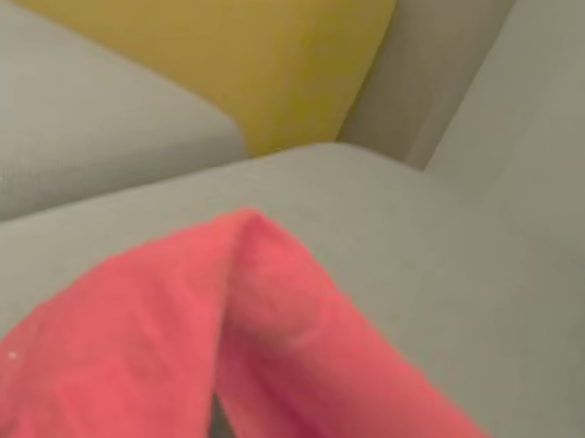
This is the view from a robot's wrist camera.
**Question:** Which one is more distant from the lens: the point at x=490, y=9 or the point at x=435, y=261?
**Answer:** point at x=490, y=9

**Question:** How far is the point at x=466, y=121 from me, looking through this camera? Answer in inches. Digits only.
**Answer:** 53.1

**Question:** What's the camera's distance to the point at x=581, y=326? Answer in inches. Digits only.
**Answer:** 25.7

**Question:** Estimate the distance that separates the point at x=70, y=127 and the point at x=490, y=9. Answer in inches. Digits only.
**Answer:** 32.3

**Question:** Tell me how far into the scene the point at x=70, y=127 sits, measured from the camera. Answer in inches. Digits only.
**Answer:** 25.1

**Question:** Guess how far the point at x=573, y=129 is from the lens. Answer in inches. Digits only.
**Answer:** 49.4

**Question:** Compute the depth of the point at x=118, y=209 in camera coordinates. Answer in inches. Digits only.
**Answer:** 19.7

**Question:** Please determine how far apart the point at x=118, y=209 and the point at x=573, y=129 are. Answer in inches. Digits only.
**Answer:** 41.0

